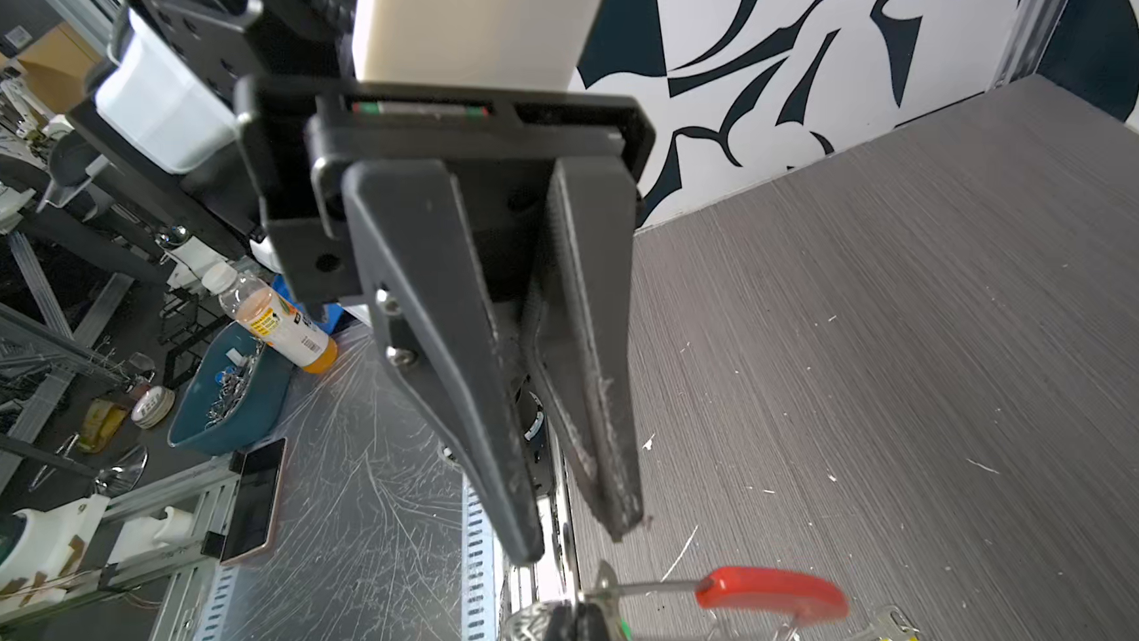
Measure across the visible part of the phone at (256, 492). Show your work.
Real size ≈ 16.0 cm
Opposite edges: (245, 558), (264, 445)
Size in the image = √((264 - 245)² + (558 - 445)²) = 115 px
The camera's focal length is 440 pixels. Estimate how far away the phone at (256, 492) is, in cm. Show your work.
Depth = focal length × real size / size in the image = 440 × 16.0 / 115 = 61.2 cm
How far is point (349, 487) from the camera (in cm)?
59.4
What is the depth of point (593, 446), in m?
0.108
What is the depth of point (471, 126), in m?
0.104
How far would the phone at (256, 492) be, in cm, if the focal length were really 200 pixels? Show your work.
Depth = focal length × real size / size in the image = 200 × 16.0 / 115 = 27.8 cm
